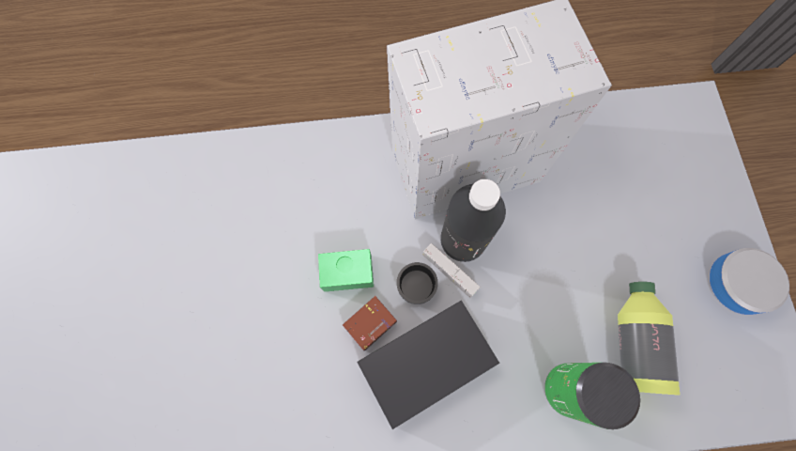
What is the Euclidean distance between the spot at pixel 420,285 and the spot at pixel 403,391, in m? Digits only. 0.14
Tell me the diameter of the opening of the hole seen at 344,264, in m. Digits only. 0.02
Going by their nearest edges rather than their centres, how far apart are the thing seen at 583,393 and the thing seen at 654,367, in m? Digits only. 0.02
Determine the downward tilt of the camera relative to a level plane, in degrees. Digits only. 73
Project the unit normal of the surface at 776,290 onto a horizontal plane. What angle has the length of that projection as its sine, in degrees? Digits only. 0
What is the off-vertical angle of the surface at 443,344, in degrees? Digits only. 90
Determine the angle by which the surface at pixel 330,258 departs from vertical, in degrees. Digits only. 89
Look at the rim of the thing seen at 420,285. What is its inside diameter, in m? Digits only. 0.05
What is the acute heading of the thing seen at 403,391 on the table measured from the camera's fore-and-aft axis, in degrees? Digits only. 62
